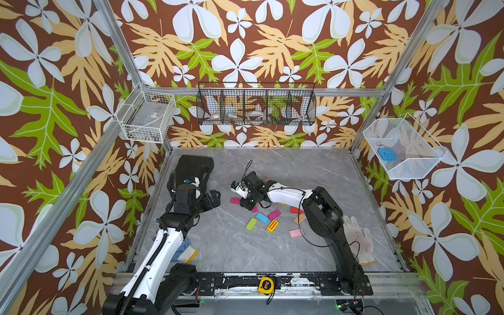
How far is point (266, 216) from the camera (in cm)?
93.3
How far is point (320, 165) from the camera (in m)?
1.15
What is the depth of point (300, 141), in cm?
122.9
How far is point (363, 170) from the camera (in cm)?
117.6
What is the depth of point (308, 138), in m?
1.21
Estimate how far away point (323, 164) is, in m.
1.16
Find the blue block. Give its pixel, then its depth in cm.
(263, 218), 92.2 cm
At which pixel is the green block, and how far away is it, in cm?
(250, 226), 90.2 cm
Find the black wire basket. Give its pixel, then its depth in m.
(231, 104), 1.016 m
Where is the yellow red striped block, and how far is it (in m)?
(273, 225), 0.900 m
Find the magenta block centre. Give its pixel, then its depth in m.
(274, 214), 0.949 m
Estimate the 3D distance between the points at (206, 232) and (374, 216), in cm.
82.4
